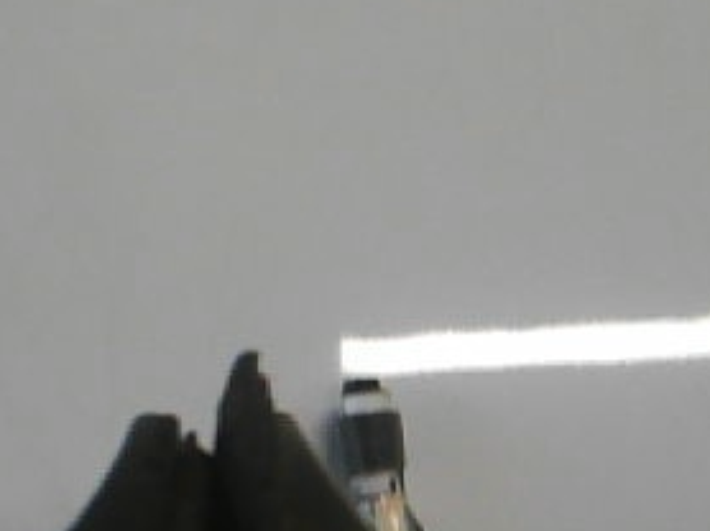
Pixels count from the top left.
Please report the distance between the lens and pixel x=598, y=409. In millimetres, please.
454 mm.
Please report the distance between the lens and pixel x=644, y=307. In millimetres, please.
458 mm.
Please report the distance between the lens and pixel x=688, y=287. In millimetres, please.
460 mm.
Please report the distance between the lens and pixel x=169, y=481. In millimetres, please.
106 mm.
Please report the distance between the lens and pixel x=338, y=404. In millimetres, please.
448 mm.
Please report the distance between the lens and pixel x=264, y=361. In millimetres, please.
448 mm.
